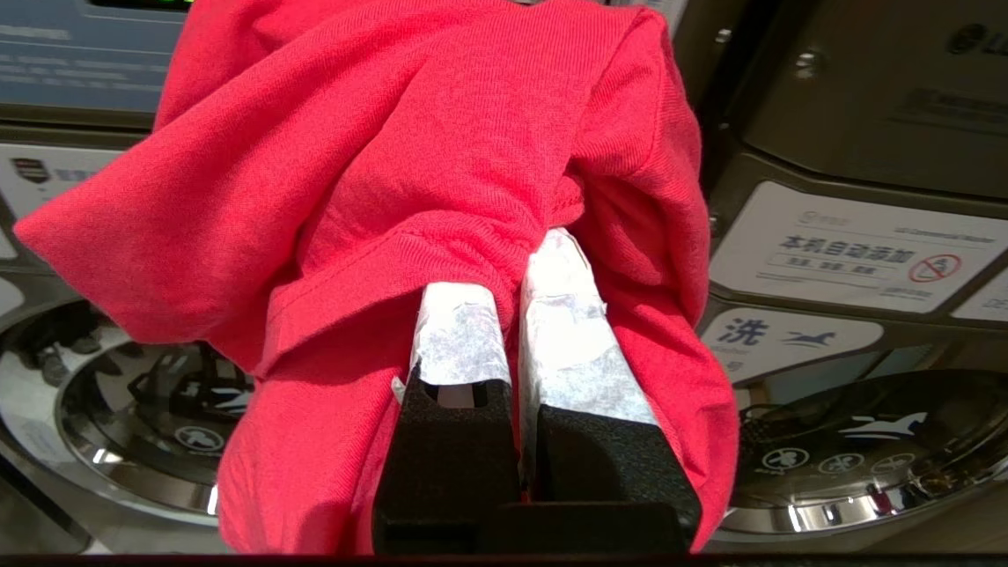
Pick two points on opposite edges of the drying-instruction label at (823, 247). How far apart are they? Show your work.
Real size ≈ 19.1 cm
Opposite edges: (728, 232), (977, 273)
Size in pixels = √((977 - 728)² + (273 - 232)²) = 252 px
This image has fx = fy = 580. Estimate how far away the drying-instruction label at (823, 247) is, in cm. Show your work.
Depth = focal length × real size / size in pixels = 580 × 19.1 / 252 = 44.0 cm
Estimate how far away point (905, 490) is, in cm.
79.1
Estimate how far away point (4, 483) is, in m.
0.791
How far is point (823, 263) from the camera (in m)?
0.430
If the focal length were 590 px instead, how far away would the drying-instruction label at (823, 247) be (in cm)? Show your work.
Depth = focal length × real size / size in pixels = 590 × 19.1 / 252 = 44.7 cm
